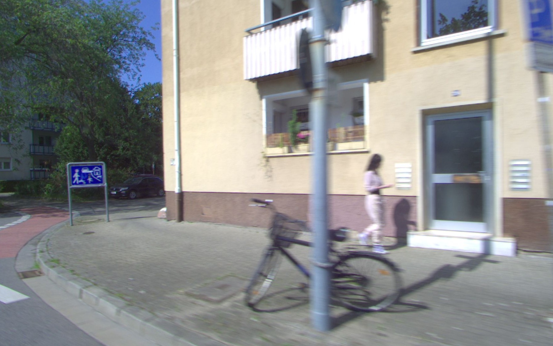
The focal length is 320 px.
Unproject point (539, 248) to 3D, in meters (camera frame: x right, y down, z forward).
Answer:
(4.10, 1.13, 4.93)

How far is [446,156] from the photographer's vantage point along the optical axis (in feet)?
19.5

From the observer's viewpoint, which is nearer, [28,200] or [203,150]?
[203,150]

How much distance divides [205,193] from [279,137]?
9.07ft

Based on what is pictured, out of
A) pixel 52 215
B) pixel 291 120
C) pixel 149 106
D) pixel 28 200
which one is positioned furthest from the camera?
pixel 149 106

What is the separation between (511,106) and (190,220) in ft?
25.7

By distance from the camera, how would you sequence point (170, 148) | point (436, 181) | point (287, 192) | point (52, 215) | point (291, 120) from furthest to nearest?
1. point (52, 215)
2. point (170, 148)
3. point (291, 120)
4. point (287, 192)
5. point (436, 181)

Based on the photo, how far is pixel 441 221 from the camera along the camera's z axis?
256 inches

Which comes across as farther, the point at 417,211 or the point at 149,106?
the point at 149,106

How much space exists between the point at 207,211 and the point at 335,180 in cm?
386

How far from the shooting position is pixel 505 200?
17.1 feet

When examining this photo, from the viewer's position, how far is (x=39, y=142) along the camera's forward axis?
3911cm

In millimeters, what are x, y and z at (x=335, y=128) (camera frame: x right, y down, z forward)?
(1499, -1064, 8144)

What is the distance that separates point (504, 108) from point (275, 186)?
4693 millimetres

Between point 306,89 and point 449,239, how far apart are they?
163 inches

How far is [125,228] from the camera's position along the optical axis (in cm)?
885

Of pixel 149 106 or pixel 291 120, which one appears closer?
pixel 291 120

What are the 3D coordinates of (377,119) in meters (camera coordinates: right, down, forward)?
(1.99, -1.01, 6.37)

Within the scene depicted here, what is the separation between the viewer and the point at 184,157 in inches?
372

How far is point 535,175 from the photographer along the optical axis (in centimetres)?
501

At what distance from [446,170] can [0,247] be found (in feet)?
31.5

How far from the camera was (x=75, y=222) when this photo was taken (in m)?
10.5

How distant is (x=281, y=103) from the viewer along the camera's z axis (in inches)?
355
